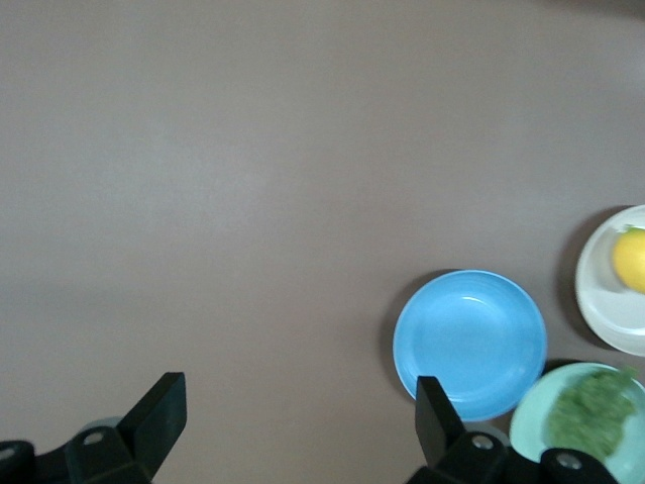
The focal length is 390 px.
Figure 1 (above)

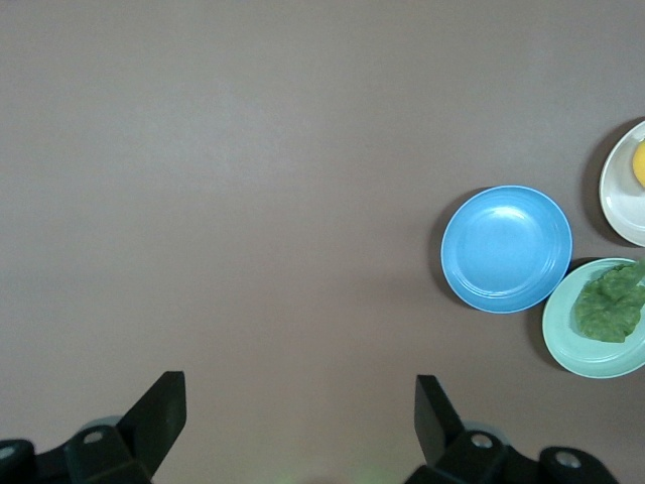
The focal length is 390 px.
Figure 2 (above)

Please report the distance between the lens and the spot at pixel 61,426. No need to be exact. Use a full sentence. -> The camera is separated from the spot at pixel 61,426 by 70 cm.
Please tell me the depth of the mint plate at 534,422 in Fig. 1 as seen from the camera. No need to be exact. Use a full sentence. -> In camera coordinates, the mint plate at 534,422 in Fig. 1 has a depth of 51 cm.
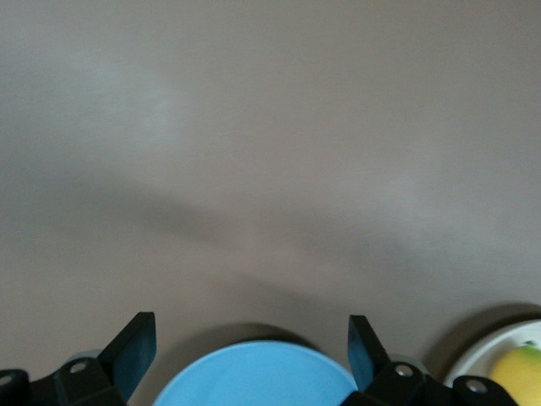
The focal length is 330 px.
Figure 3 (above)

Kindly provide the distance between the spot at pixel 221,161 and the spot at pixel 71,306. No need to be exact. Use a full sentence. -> The distance from the spot at pixel 221,161 to the spot at pixel 71,306 is 18 cm.
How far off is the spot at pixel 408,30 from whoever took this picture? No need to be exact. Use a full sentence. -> The image puts the spot at pixel 408,30 at a depth of 26 cm.
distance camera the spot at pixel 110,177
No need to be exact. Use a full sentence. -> The camera is separated from the spot at pixel 110,177 by 26 cm.
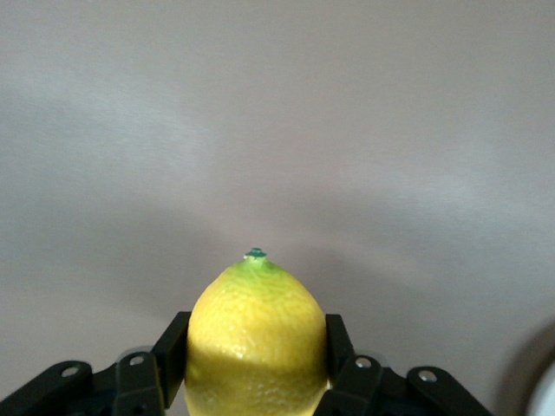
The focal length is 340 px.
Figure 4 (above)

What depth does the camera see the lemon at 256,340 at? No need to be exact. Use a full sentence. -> Measured from the camera, the lemon at 256,340 is 12 cm away.
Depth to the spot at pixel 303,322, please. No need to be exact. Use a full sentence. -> The distance between the lens and the spot at pixel 303,322 is 13 cm.
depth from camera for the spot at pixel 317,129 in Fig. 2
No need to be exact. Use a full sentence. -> The spot at pixel 317,129 in Fig. 2 is at a depth of 59 cm.
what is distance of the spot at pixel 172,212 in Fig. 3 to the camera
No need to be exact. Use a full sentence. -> The camera sees the spot at pixel 172,212 in Fig. 3 at a depth of 27 cm.
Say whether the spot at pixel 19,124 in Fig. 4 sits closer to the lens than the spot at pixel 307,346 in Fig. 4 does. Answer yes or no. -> no
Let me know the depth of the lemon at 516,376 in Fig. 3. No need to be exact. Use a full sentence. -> The lemon at 516,376 in Fig. 3 sits 28 cm from the camera.
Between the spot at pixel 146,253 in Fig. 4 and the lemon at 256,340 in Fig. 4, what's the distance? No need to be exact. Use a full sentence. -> Going straight from the spot at pixel 146,253 in Fig. 4 to the lemon at 256,340 in Fig. 4 covers 17 cm.
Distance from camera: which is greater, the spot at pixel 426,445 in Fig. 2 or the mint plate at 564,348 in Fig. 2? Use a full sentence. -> As for the spot at pixel 426,445 in Fig. 2 and the mint plate at 564,348 in Fig. 2, the farther away is the mint plate at 564,348 in Fig. 2.
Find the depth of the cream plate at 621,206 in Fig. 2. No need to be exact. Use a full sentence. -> The cream plate at 621,206 in Fig. 2 lies at roughly 58 cm from the camera.
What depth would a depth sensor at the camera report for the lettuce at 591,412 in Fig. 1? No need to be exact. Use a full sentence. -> The range from the camera to the lettuce at 591,412 in Fig. 1 is 51 cm.
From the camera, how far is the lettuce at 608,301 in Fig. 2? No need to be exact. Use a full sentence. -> The lettuce at 608,301 in Fig. 2 sits 60 cm from the camera.
